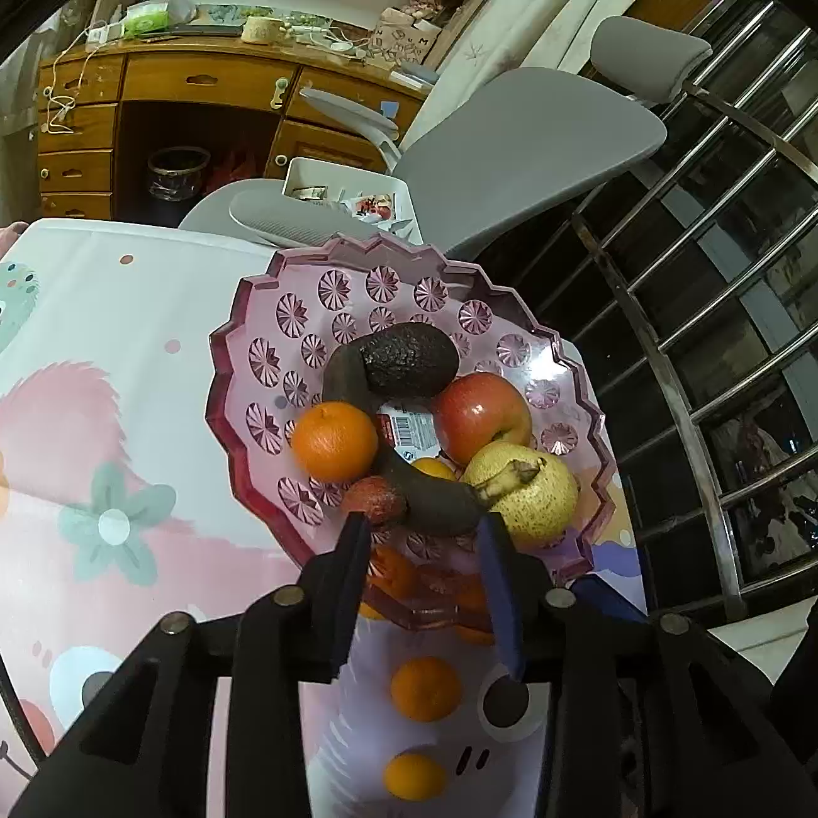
closer to camera (the yellow pear vs the dark avocado at (412, 359)): the yellow pear
farther item, the red apple vs the orange at (335, 441): the red apple
